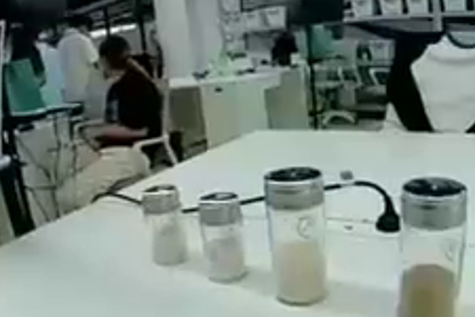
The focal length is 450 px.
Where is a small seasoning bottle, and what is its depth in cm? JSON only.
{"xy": [220, 210], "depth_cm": 45.5}
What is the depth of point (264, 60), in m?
5.85
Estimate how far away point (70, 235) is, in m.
0.67
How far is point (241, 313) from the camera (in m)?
0.41
